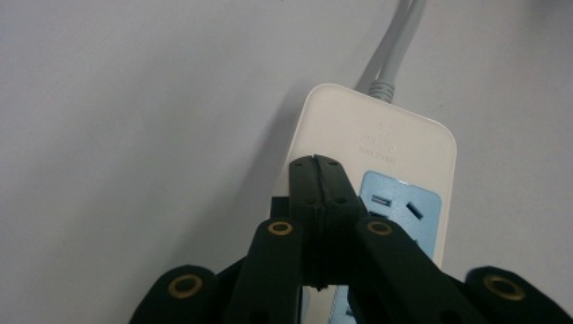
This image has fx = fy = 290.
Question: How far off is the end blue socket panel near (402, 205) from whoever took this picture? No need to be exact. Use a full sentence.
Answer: The end blue socket panel near (402, 205) appears at a camera distance of 12 centimeters.

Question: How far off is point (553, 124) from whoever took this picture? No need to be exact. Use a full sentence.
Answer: Point (553, 124) appears at a camera distance of 18 centimeters.

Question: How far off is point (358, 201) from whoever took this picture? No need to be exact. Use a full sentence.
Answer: Point (358, 201) appears at a camera distance of 8 centimeters.

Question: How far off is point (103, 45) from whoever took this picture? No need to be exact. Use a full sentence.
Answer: Point (103, 45) appears at a camera distance of 15 centimeters.

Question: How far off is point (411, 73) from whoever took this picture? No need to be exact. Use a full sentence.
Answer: Point (411, 73) appears at a camera distance of 17 centimeters.

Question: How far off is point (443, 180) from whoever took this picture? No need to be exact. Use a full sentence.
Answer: Point (443, 180) appears at a camera distance of 12 centimeters.

